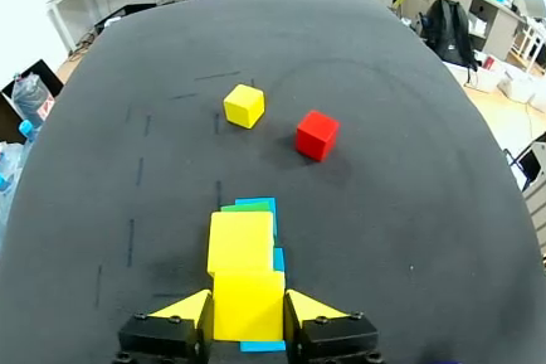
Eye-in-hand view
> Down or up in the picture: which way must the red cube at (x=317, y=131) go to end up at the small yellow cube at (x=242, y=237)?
down
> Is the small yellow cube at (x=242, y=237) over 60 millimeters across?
no
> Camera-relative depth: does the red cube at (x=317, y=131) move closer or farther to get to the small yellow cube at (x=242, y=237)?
closer
